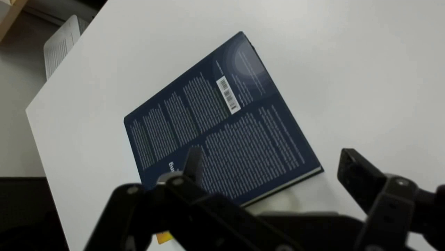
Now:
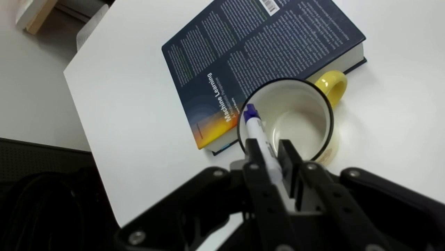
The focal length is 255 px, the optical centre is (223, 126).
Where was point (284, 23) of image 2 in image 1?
[244, 127]
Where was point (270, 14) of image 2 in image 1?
[231, 112]
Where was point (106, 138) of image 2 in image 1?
[71, 197]
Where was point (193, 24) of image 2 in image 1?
[156, 102]
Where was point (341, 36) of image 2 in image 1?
[298, 157]
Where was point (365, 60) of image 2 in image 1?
[322, 170]
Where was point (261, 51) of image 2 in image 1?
[221, 151]
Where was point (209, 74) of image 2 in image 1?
[170, 163]
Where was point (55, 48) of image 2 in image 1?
[21, 60]
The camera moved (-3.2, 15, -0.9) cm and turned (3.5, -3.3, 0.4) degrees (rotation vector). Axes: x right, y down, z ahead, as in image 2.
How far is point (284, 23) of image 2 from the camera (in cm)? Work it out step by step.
Match in image 1: (244, 127)
Lens distortion: small
Corrected for the turn = (244, 127) rotated by (-3.5, 3.3, -0.4) degrees = (259, 142)
Parallax in y = 142 − 23 = 119 px
Pixels from centre = 142 − 126 = 16 px
Depth = (focal length × move down − pixels from centre × move ahead) ÷ parallax = (255 × 15 − 16 × (-0.9)) ÷ 119 = (3825 − (-14.4)) ÷ 119 = 3839.4 ÷ 119 = 32.3 cm
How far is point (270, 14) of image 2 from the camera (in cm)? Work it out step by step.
Match in image 1: (231, 112)
Lens distortion: small
Corrected for the turn = (231, 112) rotated by (-3.5, 3.3, -0.4) degrees = (246, 127)
Parallax in y = 127 − 14 = 113 px
Pixels from centre = 127 − 126 = 1 px
Depth = (focal length × move down − pixels from centre × move ahead) ÷ parallax = (255 × 15 − 1 × (-0.9)) ÷ 113 = (3825 − (-0.9)) ÷ 113 = 3825.9 ÷ 113 = 33.9 cm
